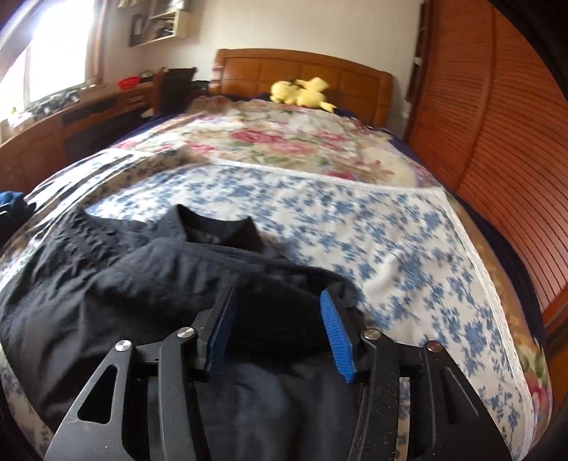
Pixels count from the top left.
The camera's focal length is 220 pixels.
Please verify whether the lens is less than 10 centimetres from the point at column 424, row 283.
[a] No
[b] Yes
a
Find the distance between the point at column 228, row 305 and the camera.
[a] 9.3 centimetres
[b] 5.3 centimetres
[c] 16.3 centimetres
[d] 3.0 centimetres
a
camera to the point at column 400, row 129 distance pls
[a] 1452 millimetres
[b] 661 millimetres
a
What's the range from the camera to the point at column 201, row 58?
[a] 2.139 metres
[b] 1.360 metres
b
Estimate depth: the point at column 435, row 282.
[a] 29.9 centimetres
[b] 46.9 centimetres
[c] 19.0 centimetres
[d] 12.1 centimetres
a
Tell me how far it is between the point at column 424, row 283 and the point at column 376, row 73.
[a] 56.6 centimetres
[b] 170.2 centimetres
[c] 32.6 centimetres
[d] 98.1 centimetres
b
